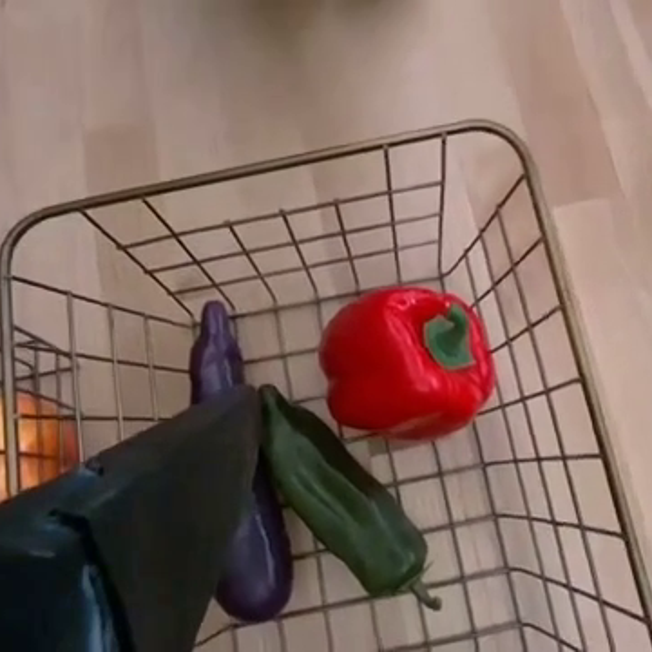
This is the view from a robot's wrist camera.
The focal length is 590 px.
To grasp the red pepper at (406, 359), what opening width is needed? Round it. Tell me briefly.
3 in or so.
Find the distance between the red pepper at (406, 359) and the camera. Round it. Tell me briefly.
The depth is 10 in.
